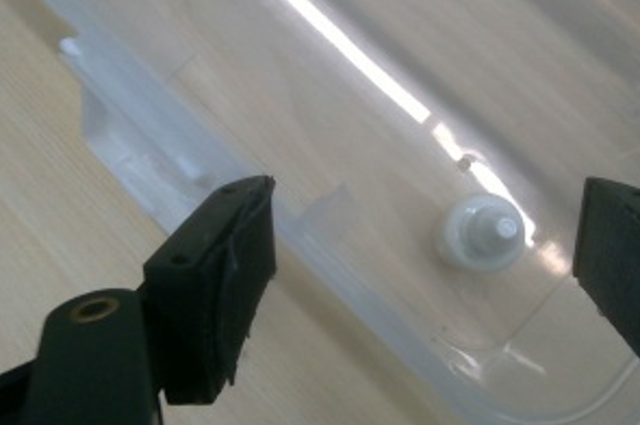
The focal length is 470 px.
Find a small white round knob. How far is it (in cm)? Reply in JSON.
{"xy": [480, 233], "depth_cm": 22.9}
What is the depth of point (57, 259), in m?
0.232
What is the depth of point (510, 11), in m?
0.248
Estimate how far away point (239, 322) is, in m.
0.081
